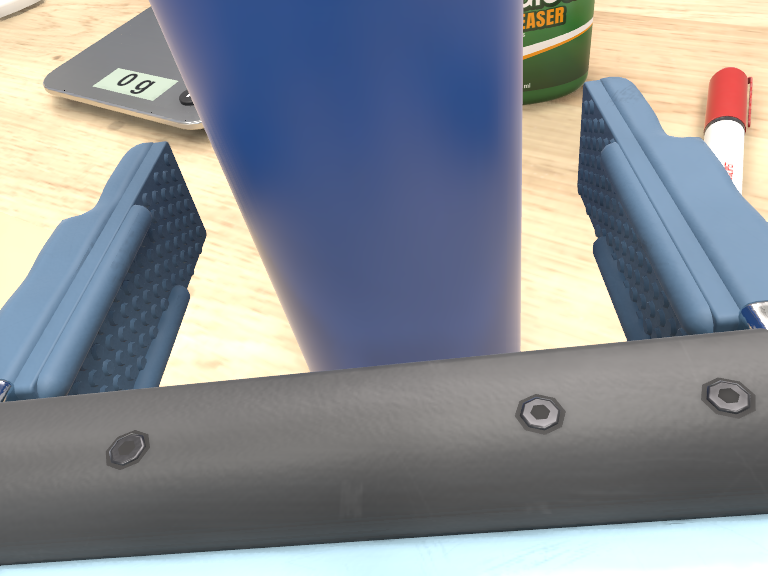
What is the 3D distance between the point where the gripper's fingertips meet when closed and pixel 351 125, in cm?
3.7

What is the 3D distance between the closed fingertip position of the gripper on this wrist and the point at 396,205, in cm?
2.5

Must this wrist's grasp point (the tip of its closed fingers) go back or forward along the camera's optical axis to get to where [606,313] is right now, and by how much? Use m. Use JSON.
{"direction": "forward", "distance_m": 0.102}

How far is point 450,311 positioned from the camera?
159 millimetres

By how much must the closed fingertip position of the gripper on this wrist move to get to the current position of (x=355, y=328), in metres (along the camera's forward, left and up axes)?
(0.010, 0.006, -0.040)

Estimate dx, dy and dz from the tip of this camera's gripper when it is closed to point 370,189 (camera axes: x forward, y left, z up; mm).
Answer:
(-26, 1, -10)

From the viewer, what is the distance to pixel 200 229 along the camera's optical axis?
0.519ft

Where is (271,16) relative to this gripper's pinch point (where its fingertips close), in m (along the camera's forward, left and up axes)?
(-0.051, 0.016, 0.013)

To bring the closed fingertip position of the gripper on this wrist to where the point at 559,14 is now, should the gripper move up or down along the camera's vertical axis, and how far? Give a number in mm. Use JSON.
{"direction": "up", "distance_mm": 109}

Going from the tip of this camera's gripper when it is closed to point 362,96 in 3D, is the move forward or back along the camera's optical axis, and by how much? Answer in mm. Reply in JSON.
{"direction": "back", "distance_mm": 41}

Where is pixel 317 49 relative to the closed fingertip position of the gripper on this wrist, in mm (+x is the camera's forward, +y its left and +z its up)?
(-48, 9, 10)

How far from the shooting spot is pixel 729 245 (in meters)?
0.089

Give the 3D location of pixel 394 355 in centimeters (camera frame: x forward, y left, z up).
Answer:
(16.7, -0.3, -1.8)

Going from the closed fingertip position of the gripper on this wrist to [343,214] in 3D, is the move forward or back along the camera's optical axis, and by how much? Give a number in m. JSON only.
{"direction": "back", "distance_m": 0.020}

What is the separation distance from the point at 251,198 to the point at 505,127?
58 millimetres

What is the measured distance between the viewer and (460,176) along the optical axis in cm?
13.0

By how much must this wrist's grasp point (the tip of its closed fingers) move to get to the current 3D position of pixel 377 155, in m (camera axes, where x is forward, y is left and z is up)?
(-0.031, 0.000, -0.005)

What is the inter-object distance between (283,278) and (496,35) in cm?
7.8

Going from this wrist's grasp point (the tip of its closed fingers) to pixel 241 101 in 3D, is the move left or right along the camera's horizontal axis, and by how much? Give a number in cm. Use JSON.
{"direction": "left", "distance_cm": 2.5}

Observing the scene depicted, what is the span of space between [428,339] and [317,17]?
89 millimetres
